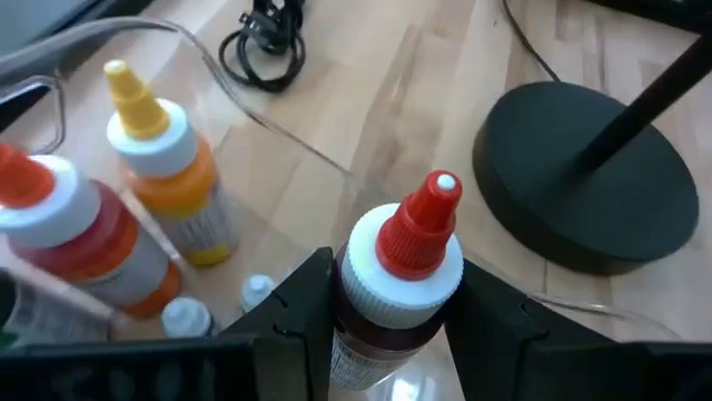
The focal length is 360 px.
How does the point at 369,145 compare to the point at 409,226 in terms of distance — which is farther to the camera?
the point at 369,145

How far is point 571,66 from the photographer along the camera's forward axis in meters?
0.343

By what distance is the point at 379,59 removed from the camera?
311 mm

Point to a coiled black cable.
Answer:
[265, 46]

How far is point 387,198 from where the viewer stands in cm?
24.2

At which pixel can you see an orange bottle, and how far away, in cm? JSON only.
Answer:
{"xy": [168, 167], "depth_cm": 12.8}

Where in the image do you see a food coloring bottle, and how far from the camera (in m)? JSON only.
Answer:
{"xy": [403, 262], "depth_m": 0.078}

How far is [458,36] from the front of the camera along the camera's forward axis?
343 millimetres

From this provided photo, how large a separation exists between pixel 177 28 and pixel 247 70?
0.090 metres

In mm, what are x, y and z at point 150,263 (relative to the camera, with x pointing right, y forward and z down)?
(-91, 155, 26)

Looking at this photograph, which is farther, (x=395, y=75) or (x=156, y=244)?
(x=395, y=75)

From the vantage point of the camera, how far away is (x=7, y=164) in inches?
3.88

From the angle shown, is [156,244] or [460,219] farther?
[460,219]

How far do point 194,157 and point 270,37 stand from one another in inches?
7.22

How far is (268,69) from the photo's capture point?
0.933 ft

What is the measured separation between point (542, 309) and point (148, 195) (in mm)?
135

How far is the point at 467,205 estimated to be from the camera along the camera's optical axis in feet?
0.811

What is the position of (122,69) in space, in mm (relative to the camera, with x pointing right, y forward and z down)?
(-71, 107, -40)

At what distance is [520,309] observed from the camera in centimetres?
7.0

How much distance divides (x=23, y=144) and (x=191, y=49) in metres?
0.132
